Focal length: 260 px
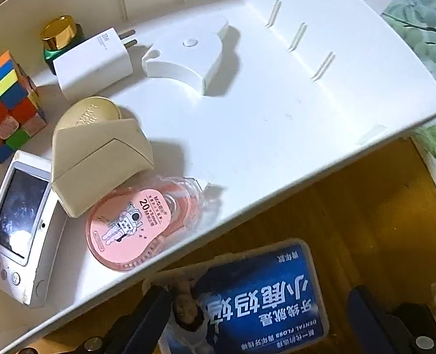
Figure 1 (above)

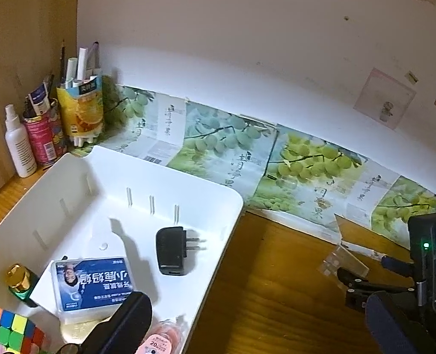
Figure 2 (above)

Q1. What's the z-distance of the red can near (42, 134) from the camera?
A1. Somewhere near 0.376 metres.

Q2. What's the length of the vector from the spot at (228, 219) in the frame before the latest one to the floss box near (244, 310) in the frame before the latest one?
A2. My estimate is 0.065 metres.

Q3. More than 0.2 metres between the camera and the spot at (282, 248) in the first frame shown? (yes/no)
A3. no

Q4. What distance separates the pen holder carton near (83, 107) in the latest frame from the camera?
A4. The camera is 0.403 metres from the pen holder carton near (83, 107) in the latest frame.

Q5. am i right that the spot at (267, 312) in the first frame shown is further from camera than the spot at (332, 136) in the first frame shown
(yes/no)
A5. no

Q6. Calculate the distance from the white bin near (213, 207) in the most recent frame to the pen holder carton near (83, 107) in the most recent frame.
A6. I'd say 0.296 metres.

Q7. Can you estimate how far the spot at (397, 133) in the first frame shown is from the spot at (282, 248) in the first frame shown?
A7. roughly 0.079 metres

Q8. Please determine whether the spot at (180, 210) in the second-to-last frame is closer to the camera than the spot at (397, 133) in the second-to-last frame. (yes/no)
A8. no

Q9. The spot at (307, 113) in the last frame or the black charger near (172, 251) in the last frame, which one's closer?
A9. The black charger near (172, 251) in the last frame, it seems.

